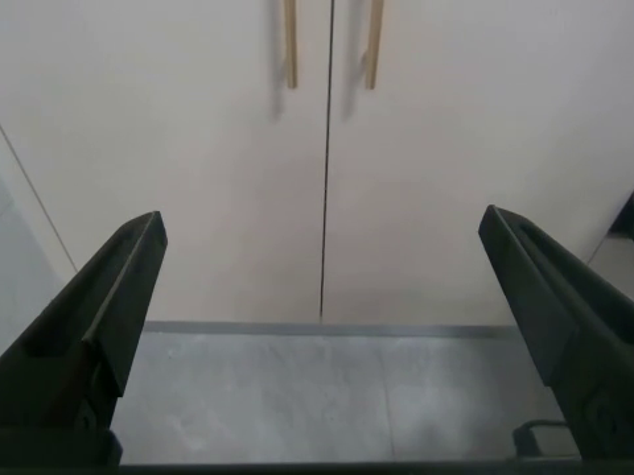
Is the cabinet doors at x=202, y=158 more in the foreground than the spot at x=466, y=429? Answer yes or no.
yes
